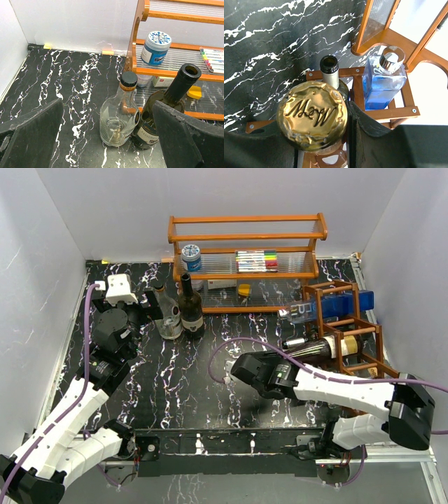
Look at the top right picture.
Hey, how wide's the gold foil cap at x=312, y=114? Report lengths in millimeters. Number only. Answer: 34
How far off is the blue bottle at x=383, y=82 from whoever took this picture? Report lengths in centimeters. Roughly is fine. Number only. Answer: 27
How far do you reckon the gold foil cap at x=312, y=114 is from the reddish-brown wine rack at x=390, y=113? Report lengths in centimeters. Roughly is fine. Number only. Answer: 26
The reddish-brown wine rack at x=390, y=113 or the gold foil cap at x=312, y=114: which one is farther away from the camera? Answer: reddish-brown wine rack
